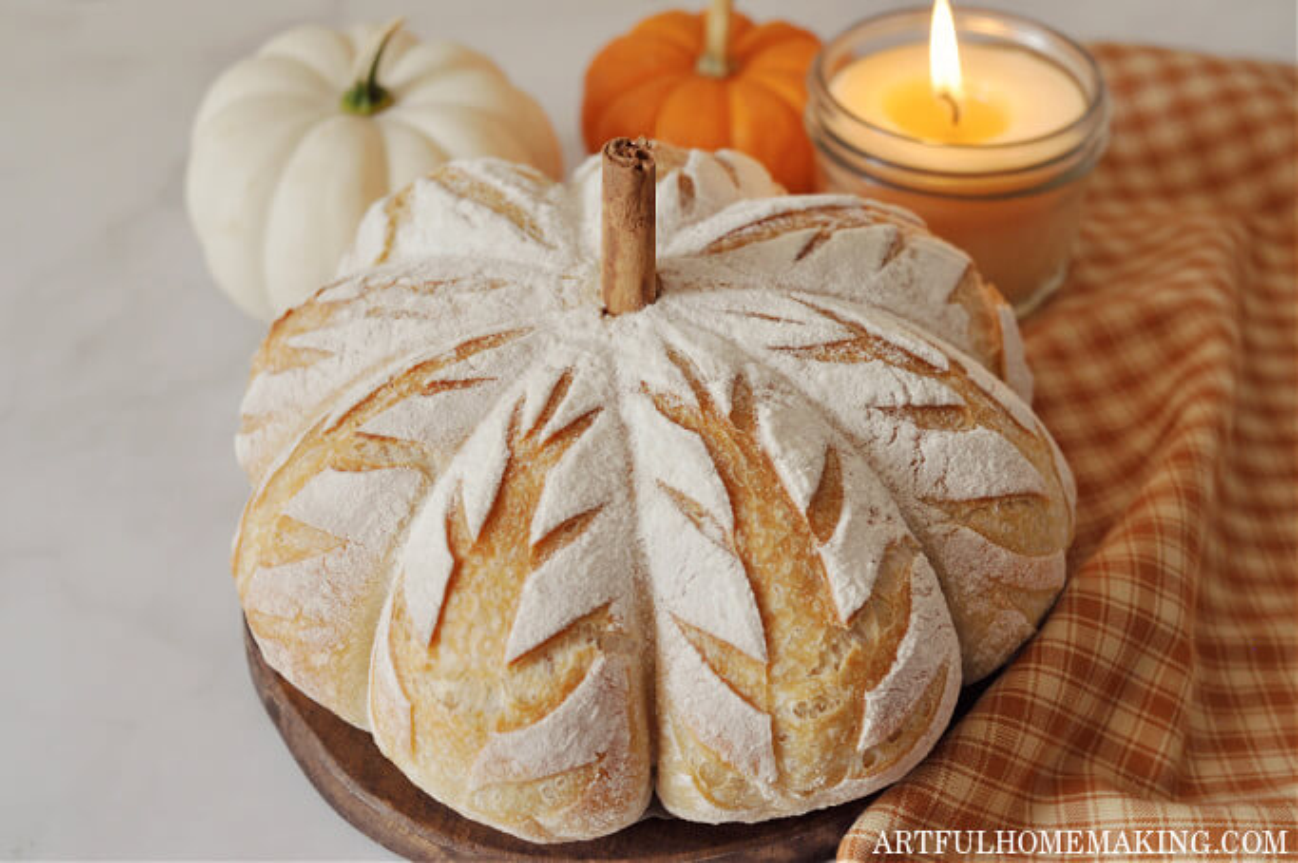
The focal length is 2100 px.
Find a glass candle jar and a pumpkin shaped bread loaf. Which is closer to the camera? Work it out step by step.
Glass candle jar: pixel (970, 175), depth: about 66.4 cm
Pumpkin shaped bread loaf: pixel (645, 498), depth: about 51.9 cm
Depths: 51.9 < 66.4
Closer to the camera: pumpkin shaped bread loaf
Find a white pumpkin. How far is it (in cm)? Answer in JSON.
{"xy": [339, 147], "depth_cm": 67.9}
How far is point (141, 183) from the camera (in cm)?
80.3
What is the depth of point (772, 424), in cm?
52.1
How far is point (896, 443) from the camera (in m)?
0.536
